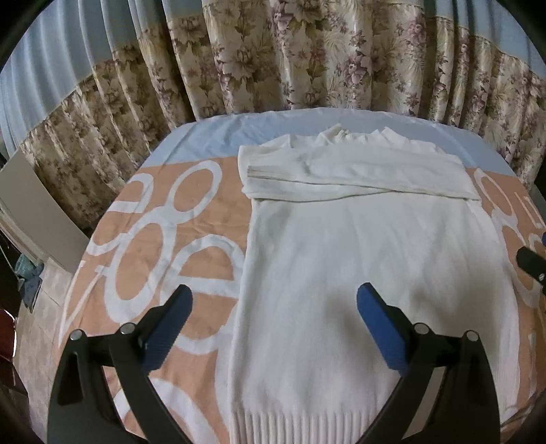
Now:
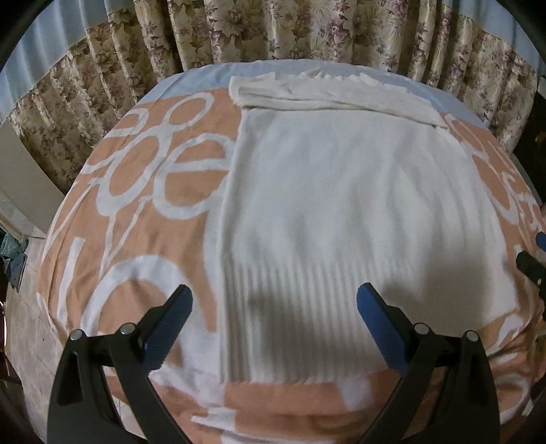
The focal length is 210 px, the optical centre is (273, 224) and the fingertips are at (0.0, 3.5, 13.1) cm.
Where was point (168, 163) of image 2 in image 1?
[172, 273]
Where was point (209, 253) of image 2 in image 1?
[220, 395]
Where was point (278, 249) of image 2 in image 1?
[286, 402]
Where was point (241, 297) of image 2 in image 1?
[251, 440]
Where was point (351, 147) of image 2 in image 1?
[376, 259]
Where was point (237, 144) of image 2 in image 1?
[246, 263]
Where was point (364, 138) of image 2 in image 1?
[391, 242]
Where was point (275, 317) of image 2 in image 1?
out of view
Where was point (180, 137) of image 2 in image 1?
[184, 233]
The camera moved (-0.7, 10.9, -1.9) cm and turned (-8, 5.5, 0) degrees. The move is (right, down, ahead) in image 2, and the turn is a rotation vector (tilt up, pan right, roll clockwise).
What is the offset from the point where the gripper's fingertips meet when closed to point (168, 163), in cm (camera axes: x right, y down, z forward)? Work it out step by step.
Match in image 1: (172, 273)
Lens distortion: too large to triangulate
Estimated depth ≈ 24.6 cm
Right of the camera ≈ -14.0 cm
Down from the camera ≈ -8.1 cm
Offset = (right, down, depth) − fingertips = (-14.0, -8.1, 24.6) − (0.0, 3.5, 13.1) = (-14.0, -11.6, 11.5) cm
Would closing now pinch that exact spot? no
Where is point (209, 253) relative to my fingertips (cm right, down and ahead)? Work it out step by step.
Match in image 1: (220, 395)
Lens distortion: too large to triangulate
Estimated depth ≈ 17.3 cm
Right of the camera ≈ -5.5 cm
Down from the camera ≈ 2.5 cm
Offset = (right, down, depth) − fingertips = (-5.5, 2.5, 17.3) − (0.0, 3.5, 13.1) = (-5.5, -1.0, 4.2) cm
Would closing now pinch that exact spot? no
